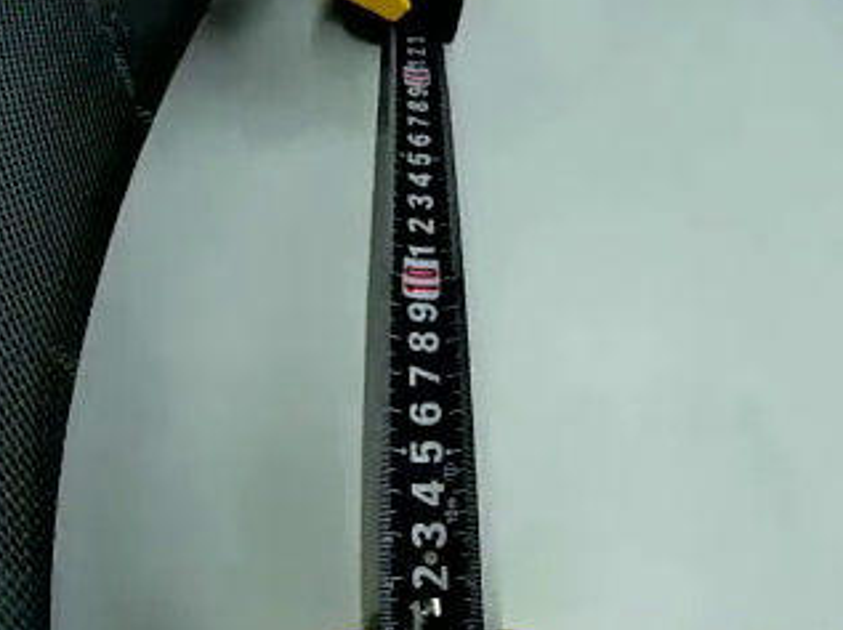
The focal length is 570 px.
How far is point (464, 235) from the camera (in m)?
0.170
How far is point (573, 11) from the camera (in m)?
0.224
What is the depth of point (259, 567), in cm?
13.0
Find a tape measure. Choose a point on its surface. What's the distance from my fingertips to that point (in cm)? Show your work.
Where the fingertips would meet: pixel (450, 610), depth ≈ 12.5 cm
Tape measure: pixel (432, 626), depth ≈ 10.8 cm
Ahead = object depth - fingertip depth = 10.8 - 12.5 = -1.7 cm
Right of the fingertips ≈ -0.4 cm
Down from the fingertips ≈ -0.5 cm
Straight-line distance = sqrt(ahead^2 + right^2 + down^2) = sqrt((-1.7)^2 + (-0.4)^2 + (-0.5)^2) = 1.8 cm
